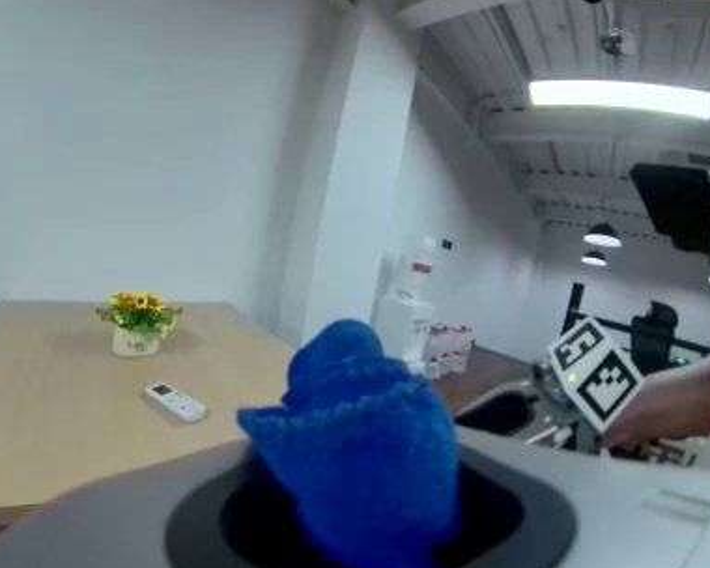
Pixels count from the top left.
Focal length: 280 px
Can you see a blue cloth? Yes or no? Yes
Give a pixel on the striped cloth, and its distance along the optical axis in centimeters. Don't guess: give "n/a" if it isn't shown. n/a
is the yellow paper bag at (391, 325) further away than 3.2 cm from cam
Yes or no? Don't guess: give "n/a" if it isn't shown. n/a
